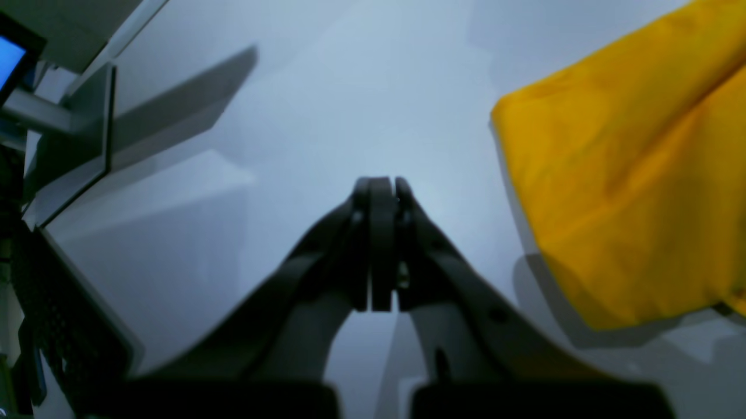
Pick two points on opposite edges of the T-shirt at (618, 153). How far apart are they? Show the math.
Physical size ≈ 16.8 cm
Edges: (618, 39), (618, 327)
Size in pixels = 327 - 39 = 288 px
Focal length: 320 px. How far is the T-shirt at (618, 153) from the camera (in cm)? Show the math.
Depth = focal length · physical size / size in pixels = 320 · 16.8 / 288 = 18.7 cm
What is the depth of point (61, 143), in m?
0.580
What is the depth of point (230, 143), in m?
0.370
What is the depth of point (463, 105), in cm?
24.1
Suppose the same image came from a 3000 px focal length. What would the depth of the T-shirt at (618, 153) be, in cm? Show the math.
Depth = focal length · physical size / size in pixels = 3000 · 16.8 / 288 = 175.0 cm
